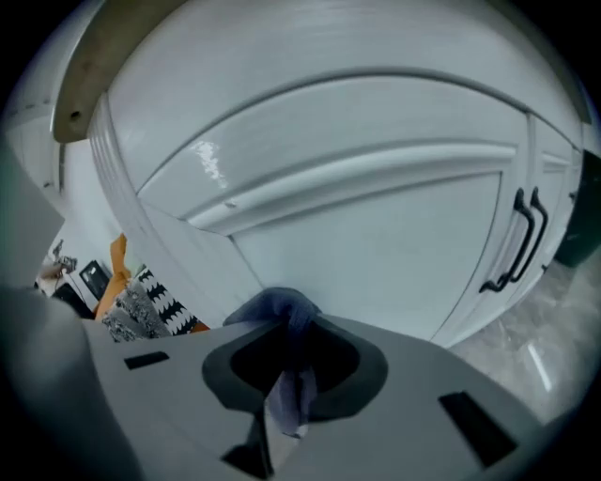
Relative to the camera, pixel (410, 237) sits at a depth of 0.06 m.
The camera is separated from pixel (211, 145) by 0.04 m.
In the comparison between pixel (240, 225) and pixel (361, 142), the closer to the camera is pixel (361, 142).
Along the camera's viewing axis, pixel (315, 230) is 0.06 m out.
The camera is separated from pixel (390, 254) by 0.07 m.
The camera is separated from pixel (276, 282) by 0.09 m.
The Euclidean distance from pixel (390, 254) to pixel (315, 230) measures 0.04 m.
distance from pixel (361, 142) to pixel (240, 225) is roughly 0.06 m
